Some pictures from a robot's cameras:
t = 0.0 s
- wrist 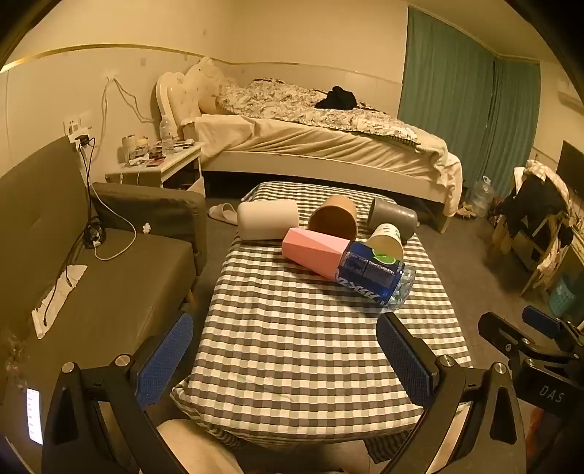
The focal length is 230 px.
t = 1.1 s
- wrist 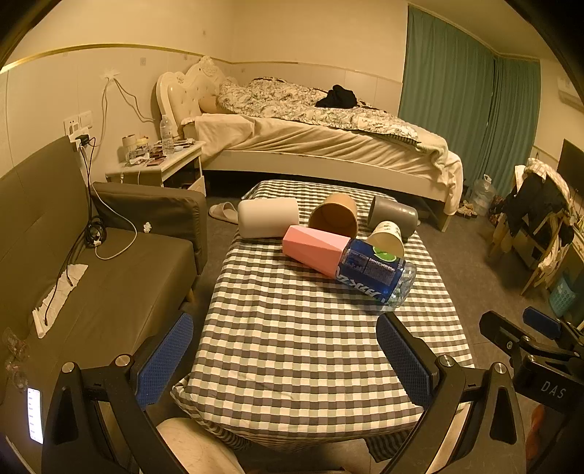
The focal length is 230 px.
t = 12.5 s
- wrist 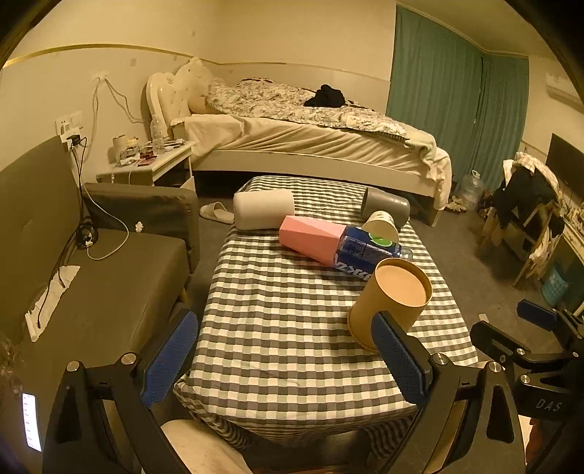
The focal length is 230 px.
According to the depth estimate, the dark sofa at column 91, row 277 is 50.7 centimeters from the camera.
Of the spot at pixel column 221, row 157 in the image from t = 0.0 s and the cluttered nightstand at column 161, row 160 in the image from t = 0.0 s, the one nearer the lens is the cluttered nightstand at column 161, row 160 in the image from t = 0.0 s.
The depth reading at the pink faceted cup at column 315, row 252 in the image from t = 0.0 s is 32.2 centimeters.
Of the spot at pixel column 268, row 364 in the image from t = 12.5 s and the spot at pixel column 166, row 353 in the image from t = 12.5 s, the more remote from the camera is the spot at pixel column 268, row 364 in the image from t = 12.5 s.
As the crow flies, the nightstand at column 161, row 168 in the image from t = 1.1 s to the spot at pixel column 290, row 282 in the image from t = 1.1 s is 81.8 centimeters.
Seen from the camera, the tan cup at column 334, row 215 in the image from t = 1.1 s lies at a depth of 37.7 centimeters.
